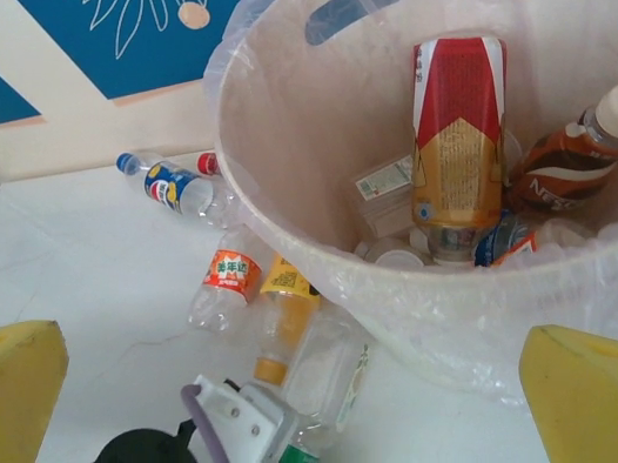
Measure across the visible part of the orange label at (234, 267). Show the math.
Real size: about 4.1 cm
Opposite edges: (228, 288), (240, 252)
Size in the image = sqrt((240 - 228)^2 + (288 - 252)^2) = 38 px
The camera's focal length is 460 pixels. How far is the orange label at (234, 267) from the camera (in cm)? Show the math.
Distance from the camera = focal length * real size / size in the image = 460 * 4.1 / 38 = 49.6 cm
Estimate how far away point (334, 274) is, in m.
0.19
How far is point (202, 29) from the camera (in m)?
0.53
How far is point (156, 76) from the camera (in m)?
0.60
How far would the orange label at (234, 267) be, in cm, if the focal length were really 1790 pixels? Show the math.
Distance from the camera = focal length * real size / size in the image = 1790 * 4.1 / 38 = 193.1 cm
